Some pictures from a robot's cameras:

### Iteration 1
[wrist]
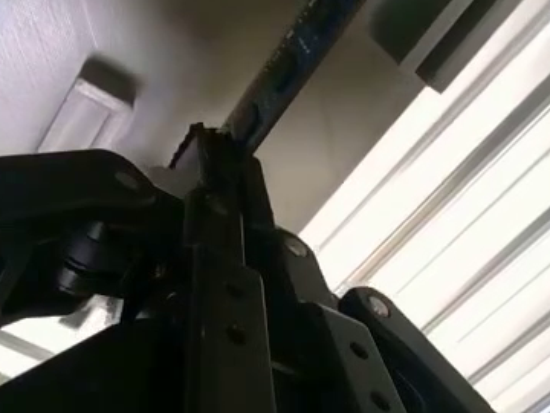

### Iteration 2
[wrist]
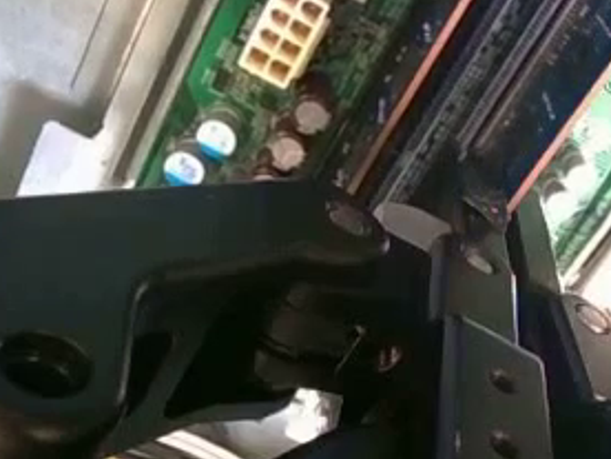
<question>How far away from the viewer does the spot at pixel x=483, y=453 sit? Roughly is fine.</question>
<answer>The range from the camera to the spot at pixel x=483, y=453 is 0.08 m.</answer>
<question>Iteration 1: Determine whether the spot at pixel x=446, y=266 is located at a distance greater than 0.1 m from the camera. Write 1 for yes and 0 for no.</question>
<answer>1</answer>
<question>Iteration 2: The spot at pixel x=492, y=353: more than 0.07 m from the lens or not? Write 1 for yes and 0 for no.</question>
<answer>1</answer>
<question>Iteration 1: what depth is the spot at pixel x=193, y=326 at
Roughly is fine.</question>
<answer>Along the camera's viewing axis, the spot at pixel x=193, y=326 is 0.08 m out.</answer>
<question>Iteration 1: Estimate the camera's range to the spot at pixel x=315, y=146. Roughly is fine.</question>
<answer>The spot at pixel x=315, y=146 has a depth from the camera of 0.19 m.</answer>
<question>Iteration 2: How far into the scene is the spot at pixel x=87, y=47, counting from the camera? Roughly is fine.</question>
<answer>The spot at pixel x=87, y=47 has a depth from the camera of 0.20 m.</answer>
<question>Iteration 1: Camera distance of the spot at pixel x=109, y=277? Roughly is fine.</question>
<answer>The camera sees the spot at pixel x=109, y=277 at a depth of 0.11 m.</answer>
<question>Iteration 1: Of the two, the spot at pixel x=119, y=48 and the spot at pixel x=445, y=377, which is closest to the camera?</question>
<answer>Of the spot at pixel x=119, y=48 and the spot at pixel x=445, y=377, the lower depth value goes to the spot at pixel x=445, y=377.</answer>
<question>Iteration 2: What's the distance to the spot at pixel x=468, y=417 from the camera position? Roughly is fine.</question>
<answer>The distance between the camera and the spot at pixel x=468, y=417 comes out to 0.08 m.</answer>
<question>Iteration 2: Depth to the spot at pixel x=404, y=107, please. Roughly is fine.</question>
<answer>The distance between the camera and the spot at pixel x=404, y=107 comes out to 0.15 m.</answer>
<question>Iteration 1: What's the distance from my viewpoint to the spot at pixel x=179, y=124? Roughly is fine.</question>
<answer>The distance between the camera and the spot at pixel x=179, y=124 comes out to 0.18 m.</answer>
